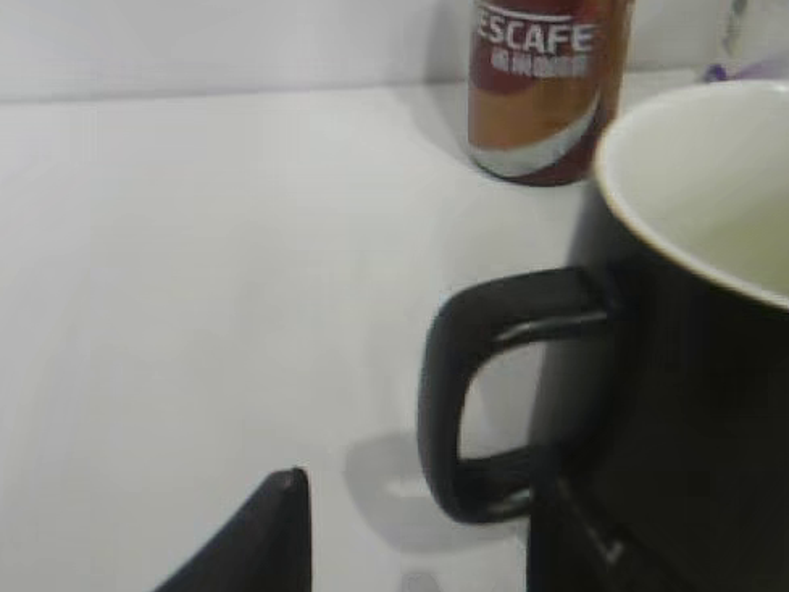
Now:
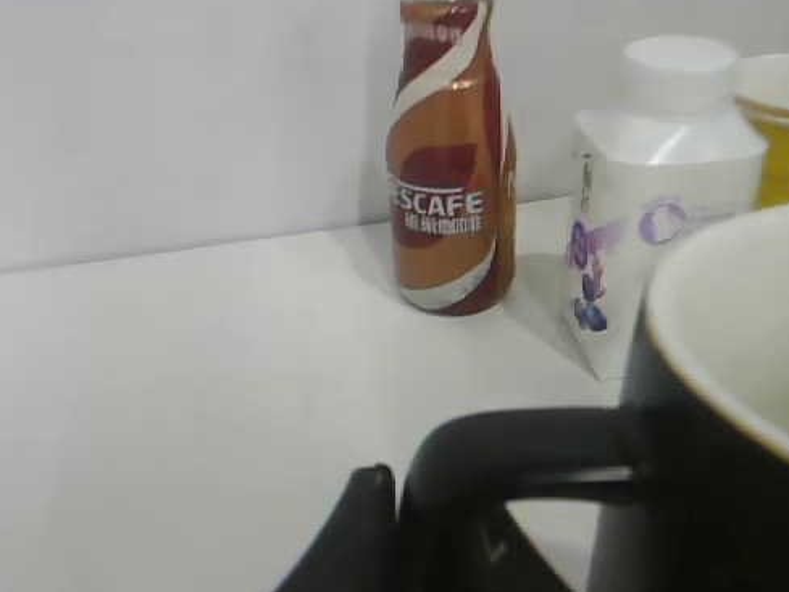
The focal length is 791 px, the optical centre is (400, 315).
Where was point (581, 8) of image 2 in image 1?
out of view
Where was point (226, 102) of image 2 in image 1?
out of view
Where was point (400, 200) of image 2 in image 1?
[489, 32]
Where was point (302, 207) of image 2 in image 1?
[360, 56]
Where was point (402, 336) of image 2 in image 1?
[474, 204]
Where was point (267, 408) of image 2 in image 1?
[310, 271]
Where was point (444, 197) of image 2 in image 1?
[546, 27]
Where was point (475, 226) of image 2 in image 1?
[579, 69]
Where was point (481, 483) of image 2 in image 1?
on the gripper
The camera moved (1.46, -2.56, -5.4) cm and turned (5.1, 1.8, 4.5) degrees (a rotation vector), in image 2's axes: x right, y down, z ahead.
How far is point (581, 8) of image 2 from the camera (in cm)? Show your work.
Match in image 1: out of view, so can't triangulate
Depth ~ 39.7 cm
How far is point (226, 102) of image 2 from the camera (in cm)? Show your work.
Match in image 1: out of view, so can't triangulate
Depth ~ 38.6 cm
